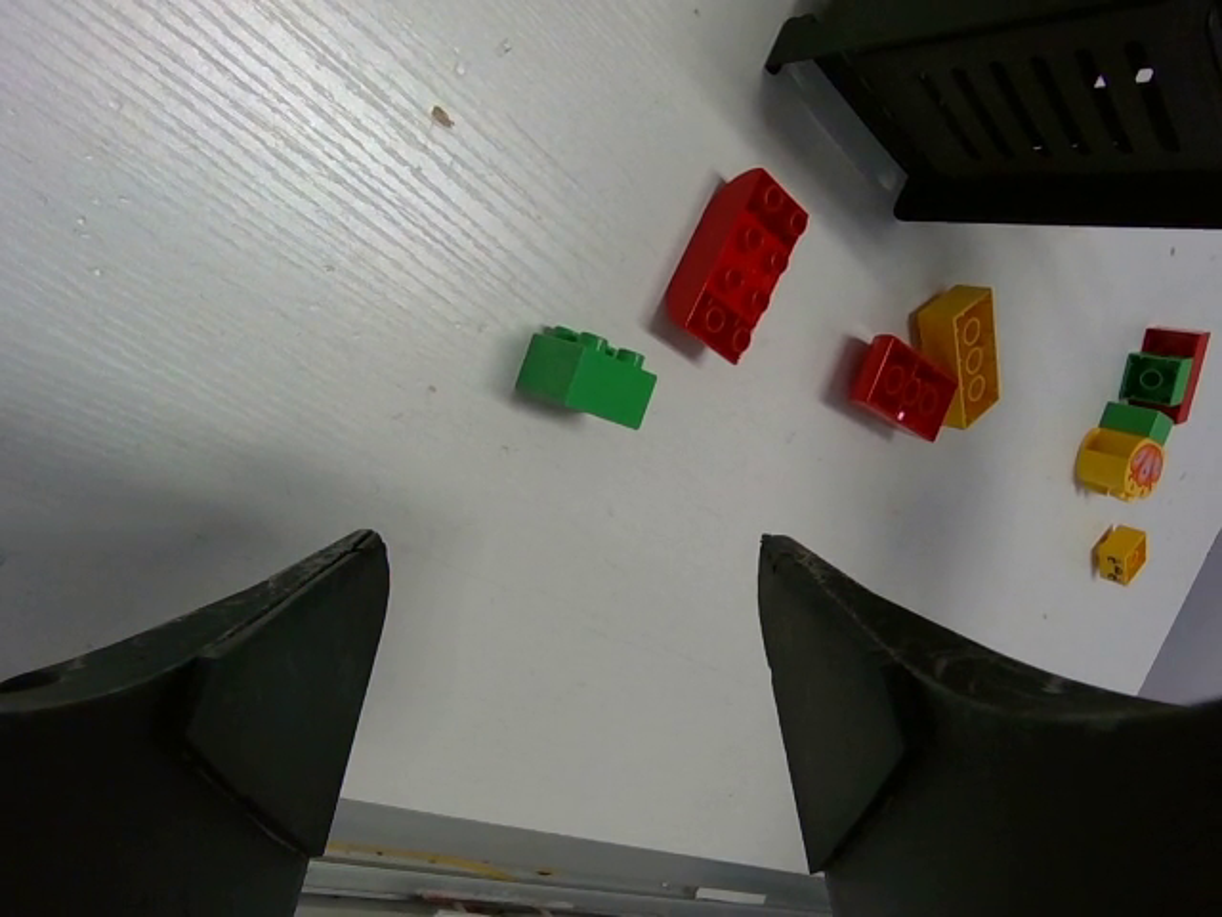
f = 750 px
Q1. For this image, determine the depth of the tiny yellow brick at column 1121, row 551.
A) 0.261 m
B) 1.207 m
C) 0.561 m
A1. C

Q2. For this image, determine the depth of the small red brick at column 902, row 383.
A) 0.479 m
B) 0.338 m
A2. B

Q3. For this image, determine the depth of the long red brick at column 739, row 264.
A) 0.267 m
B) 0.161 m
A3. A

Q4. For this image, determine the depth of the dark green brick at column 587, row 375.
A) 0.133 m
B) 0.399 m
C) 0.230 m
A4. C

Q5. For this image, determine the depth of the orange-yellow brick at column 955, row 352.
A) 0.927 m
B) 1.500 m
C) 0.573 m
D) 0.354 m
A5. D

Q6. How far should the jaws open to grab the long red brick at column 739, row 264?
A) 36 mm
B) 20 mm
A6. A

